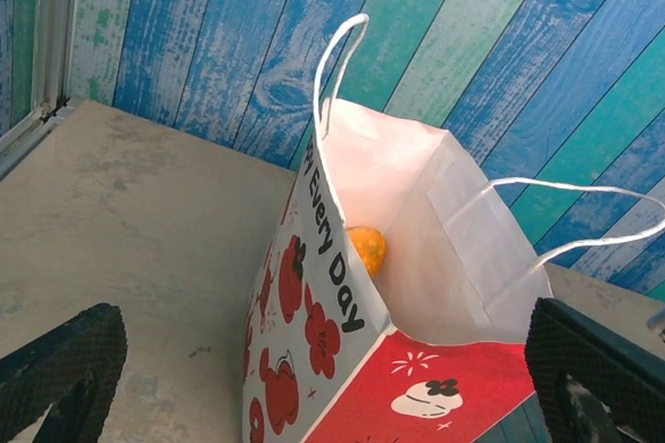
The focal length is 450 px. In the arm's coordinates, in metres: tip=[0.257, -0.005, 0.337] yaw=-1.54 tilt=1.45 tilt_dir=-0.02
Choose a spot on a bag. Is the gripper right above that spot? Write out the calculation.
Bag: at (341, 366)
Going straight down, the gripper lands: below the image
Offset right in the image ≈ 0.056 m
Offset up in the image ≈ 0.067 m
Image right, in the arm's axes = (cos(yaw), sin(yaw)) = (cos(-1.54), sin(-1.54)) = (0.031, -1.000)
Image up, in the arm's axes = (-sin(yaw), cos(yaw)) = (1.000, 0.031)
Move = offset right × image right + offset up × image up = 0.056 × (0.031, -1.000) + 0.067 × (1.000, 0.031) = (0.069, -0.054) m
Target = tip + move = (0.257, -0.005) + (0.069, -0.054) = (0.326, -0.059) m
Length of the move = √(0.069² + (-0.054)²) = 0.088 m
Lined up (within 0.02 m)? 0.088 ≥ 0.02, so no
